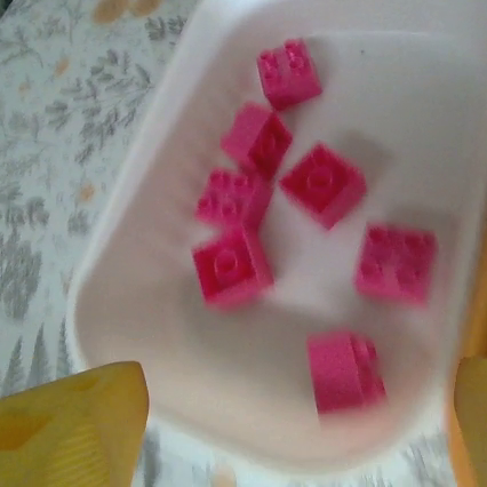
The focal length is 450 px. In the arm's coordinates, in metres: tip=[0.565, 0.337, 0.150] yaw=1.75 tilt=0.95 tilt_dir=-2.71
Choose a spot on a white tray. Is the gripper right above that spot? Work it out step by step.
White tray: pixel (157, 167)
Where the gripper would land: (382, 407)
Error right in the picture ~ -0.099 m
Error up in the picture ~ 0.115 m
Picture right, in the arm's axes = (cos(yaw), sin(yaw)) = (cos(1.75), sin(1.75)) = (-0.178, 0.984)
Picture up, in the arm's axes = (-sin(yaw), cos(yaw)) = (-0.984, -0.178)
Move = error right * picture right + error up * picture up = -0.099 * (-0.178, 0.984) + 0.115 * (-0.984, -0.178) = (-0.096, -0.118) m
New position = tip + move = (0.565, 0.337) + (-0.096, -0.118) = (0.469, 0.219) m
Length of the move = sqrt((-0.096)**2 + (-0.118)**2) = 0.152 m
Lined up (within 0.02 m)? 0.152 >= 0.02, so no
